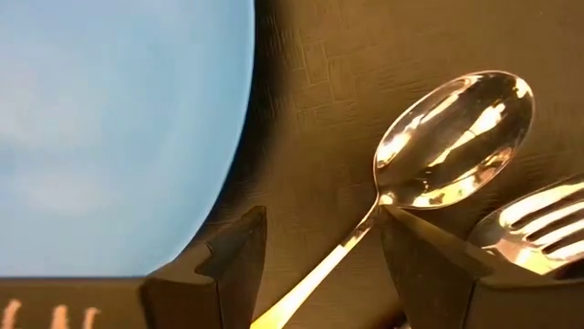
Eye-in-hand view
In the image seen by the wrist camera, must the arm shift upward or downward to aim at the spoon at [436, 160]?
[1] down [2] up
2
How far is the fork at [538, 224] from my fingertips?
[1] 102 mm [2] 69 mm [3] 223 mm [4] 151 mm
2
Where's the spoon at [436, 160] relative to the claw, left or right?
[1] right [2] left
1
